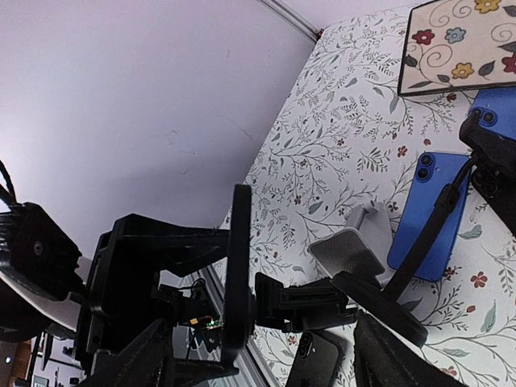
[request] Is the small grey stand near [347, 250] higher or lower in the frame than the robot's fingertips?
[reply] Higher.
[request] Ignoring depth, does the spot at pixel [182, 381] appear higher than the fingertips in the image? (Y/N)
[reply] N.
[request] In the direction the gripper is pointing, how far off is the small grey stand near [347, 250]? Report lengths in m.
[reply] Around 0.155 metres.
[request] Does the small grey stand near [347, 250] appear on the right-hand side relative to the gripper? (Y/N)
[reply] Y.
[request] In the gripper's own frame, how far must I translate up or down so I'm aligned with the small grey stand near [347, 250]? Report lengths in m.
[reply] Down 0.081 metres.
